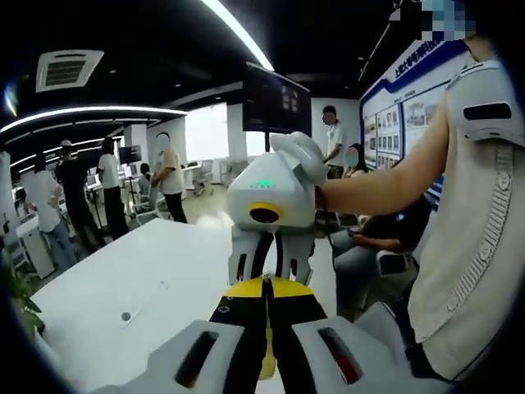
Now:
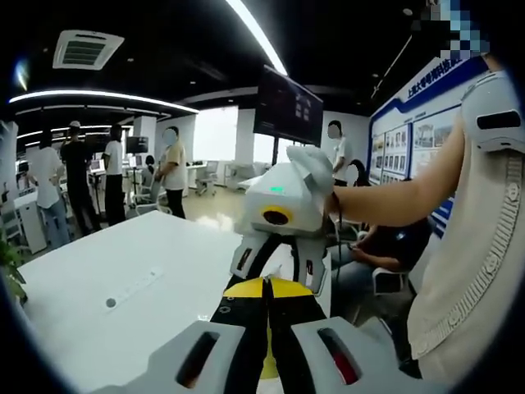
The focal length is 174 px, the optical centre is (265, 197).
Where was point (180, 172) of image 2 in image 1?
[176, 176]
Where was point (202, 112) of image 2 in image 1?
[190, 112]
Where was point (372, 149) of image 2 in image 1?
[365, 132]
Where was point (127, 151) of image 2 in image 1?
[121, 162]
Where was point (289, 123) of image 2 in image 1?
[278, 116]
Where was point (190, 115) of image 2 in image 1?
[179, 117]
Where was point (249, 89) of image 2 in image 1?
[234, 84]
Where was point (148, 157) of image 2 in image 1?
[143, 165]
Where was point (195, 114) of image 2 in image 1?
[184, 116]
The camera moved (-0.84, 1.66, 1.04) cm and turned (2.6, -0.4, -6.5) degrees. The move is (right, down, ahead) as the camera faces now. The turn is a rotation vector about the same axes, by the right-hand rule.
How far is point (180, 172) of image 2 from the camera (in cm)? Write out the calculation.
In image 1: (176, 176)
Lens distortion: too large to triangulate
Estimated depth ≈ 214.6 cm
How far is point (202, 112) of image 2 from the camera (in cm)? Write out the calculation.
In image 1: (190, 112)
Lens distortion: too large to triangulate
Estimated depth ≈ 528.1 cm
